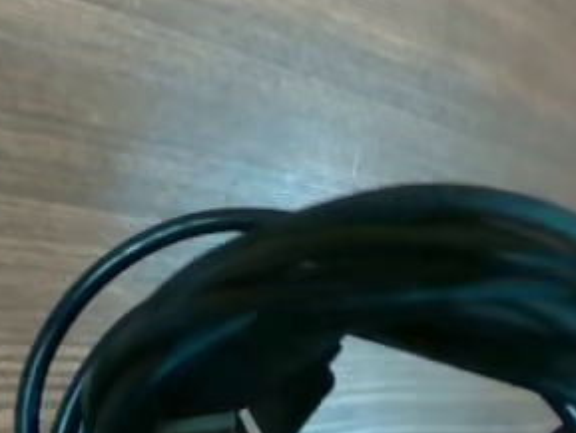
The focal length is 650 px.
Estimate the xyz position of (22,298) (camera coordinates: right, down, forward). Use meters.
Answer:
(-0.085, 0.026, 0.200)

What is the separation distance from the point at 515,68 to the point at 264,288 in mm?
283

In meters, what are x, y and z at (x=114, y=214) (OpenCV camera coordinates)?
(-0.059, -0.001, 0.215)

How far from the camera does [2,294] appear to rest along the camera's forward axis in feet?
0.64

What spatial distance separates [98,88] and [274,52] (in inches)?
2.78

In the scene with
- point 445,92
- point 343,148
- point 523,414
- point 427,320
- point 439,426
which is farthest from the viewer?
point 523,414

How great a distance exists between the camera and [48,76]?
19.8 centimetres

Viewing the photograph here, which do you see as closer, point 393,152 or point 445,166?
point 393,152

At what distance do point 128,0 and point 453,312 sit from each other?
0.562 ft

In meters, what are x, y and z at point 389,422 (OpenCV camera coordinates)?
(0.048, 0.098, 0.308)

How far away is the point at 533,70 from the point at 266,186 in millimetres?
168

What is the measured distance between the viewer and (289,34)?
9.85 inches

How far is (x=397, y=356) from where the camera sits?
0.31 meters

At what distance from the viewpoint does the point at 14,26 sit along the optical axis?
0.19 m

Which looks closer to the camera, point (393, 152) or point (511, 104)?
point (393, 152)

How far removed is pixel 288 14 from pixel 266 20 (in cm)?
1.0

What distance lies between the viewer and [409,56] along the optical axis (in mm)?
288

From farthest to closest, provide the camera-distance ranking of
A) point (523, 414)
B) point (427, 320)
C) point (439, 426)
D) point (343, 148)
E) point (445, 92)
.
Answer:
point (523, 414)
point (439, 426)
point (445, 92)
point (343, 148)
point (427, 320)

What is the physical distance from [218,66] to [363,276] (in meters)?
0.17

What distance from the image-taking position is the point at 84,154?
0.21 m

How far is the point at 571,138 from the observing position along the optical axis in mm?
366

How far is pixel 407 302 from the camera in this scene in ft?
0.26

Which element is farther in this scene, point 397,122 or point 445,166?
point 445,166
